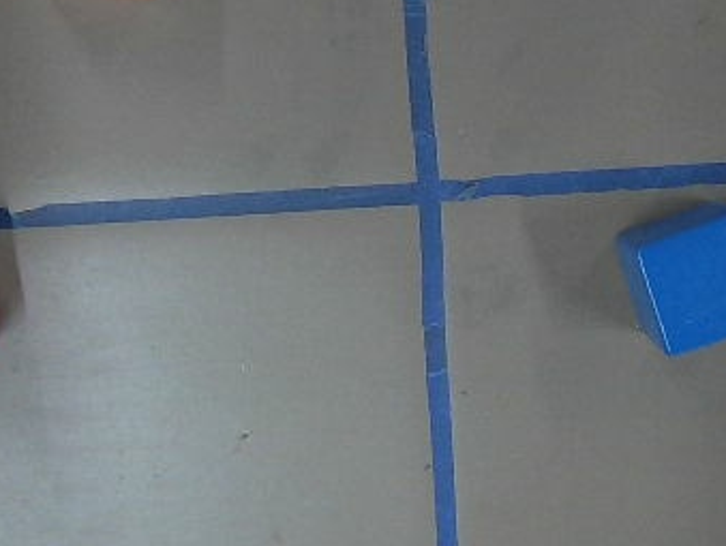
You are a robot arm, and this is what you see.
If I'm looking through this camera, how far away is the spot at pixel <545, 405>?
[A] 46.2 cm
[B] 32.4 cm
A
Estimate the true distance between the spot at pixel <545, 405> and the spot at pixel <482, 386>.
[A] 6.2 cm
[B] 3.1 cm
B
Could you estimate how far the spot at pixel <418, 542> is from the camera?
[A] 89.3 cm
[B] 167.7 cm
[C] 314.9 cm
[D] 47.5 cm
D
